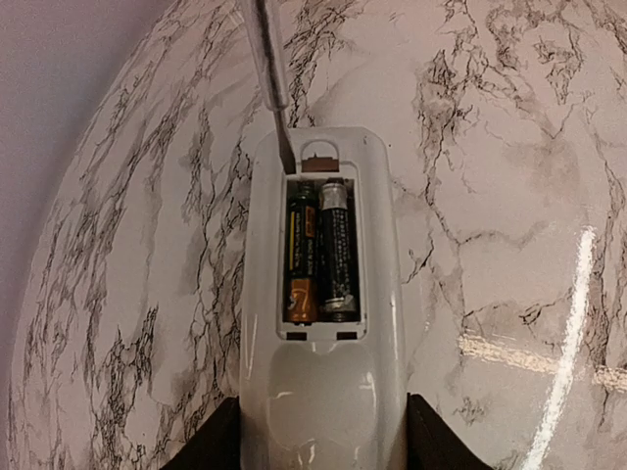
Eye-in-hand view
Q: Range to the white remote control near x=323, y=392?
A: 3.2 inches
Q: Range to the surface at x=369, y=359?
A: 3.3 inches
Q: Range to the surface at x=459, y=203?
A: 7.2 inches
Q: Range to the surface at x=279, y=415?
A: 3.1 inches
